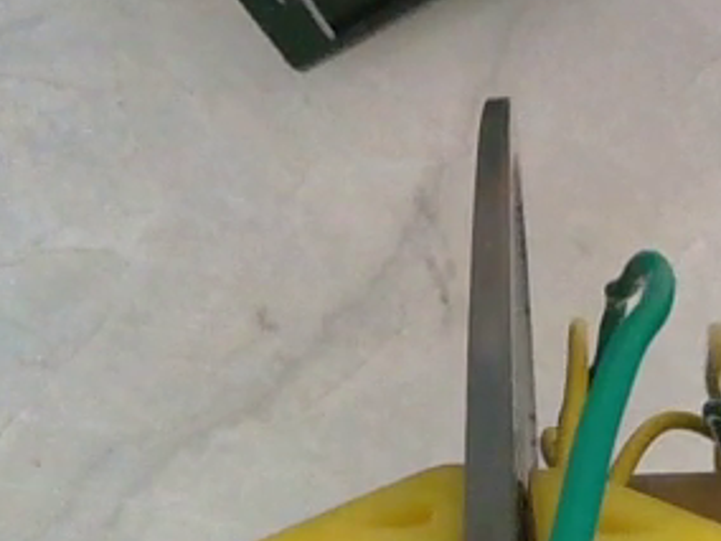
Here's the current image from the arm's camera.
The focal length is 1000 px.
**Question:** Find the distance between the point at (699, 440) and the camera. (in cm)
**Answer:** Roughly 30.3 cm.

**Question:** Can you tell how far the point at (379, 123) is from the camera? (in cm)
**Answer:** Roughly 31.6 cm.

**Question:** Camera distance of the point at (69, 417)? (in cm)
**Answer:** Roughly 34.4 cm.

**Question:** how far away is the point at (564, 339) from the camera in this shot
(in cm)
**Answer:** Roughly 31.0 cm.

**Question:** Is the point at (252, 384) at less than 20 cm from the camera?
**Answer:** Nope.

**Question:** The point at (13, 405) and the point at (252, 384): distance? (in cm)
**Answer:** Roughly 7.9 cm.

